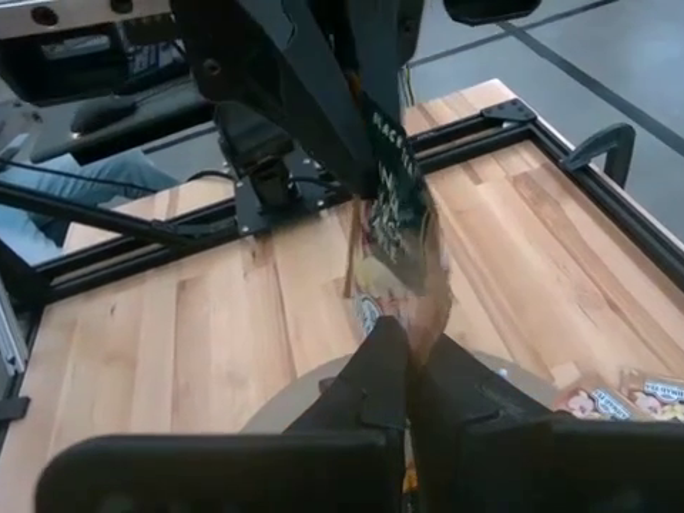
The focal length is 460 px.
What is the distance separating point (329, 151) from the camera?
0.375 feet

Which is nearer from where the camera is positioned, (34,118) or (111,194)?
(111,194)

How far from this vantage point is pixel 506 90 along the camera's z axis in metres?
0.734

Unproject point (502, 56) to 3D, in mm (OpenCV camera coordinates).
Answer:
(888, -1109, 2521)

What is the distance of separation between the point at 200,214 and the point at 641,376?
57.4cm

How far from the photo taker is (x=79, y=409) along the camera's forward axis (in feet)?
1.694

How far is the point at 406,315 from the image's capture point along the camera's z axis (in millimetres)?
98

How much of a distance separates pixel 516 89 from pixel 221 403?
2266mm

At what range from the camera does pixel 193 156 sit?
7.083ft

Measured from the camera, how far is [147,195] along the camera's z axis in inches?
31.23

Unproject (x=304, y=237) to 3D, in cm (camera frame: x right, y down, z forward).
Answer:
(-5.0, -2.6, 61.9)

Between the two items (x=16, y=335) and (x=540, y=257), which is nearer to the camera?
(x=540, y=257)

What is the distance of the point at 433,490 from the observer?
0.246ft

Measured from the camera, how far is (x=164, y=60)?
3.005 feet

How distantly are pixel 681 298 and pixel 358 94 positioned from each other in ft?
1.508

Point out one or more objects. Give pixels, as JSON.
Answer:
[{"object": "single tea packet", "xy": [394, 214]}]

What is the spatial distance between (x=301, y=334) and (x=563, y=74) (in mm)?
2302

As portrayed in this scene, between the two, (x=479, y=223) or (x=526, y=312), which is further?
(x=479, y=223)
